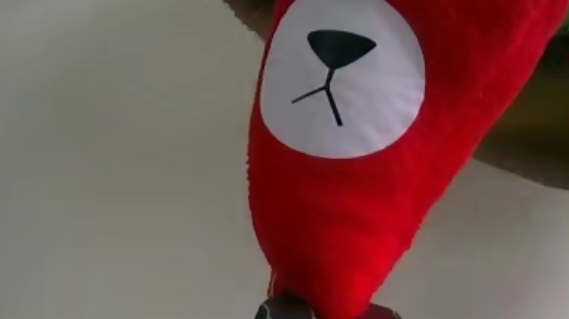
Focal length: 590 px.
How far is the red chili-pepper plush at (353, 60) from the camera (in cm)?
9.0
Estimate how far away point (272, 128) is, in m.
0.09
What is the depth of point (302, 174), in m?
0.09
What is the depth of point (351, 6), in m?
0.09
